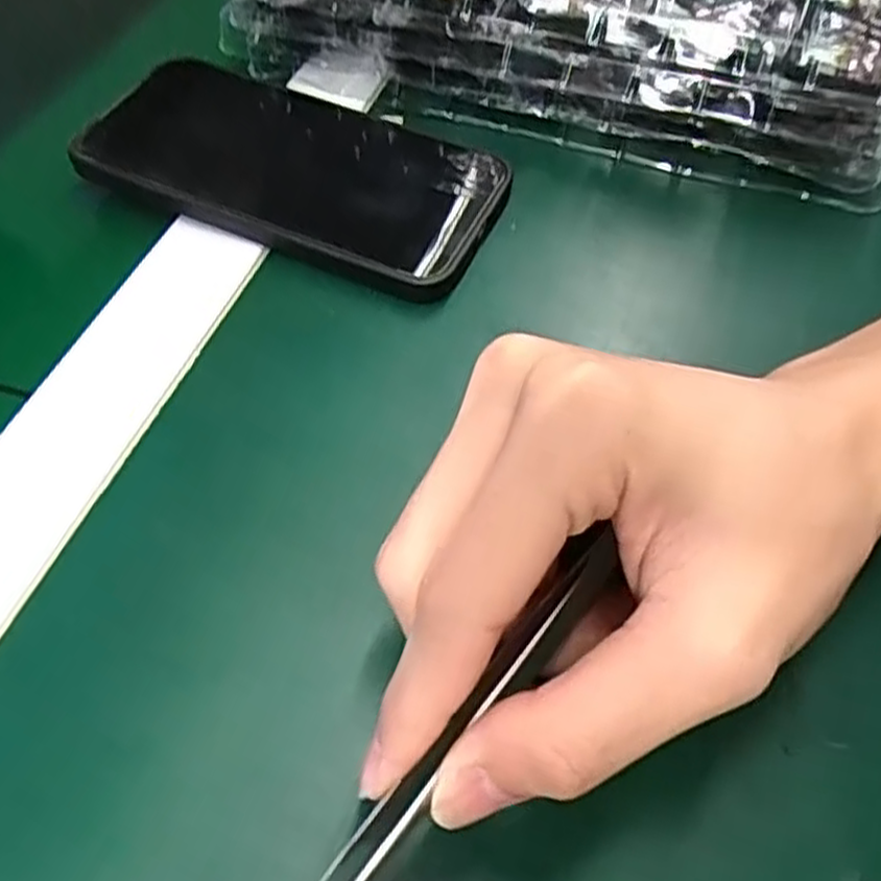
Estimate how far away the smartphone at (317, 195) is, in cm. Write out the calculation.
Edges: (105, 113), (486, 238)
Real size across the line of sight ≈ 15.8 cm
Apparent size = √((486 − 105)² + (238 − 113)²) = 401 px
Focal length ≈ 810 px
Depth = focal length × real size / apparent size = 810 × 15.8 / 401 = 31.9 cm
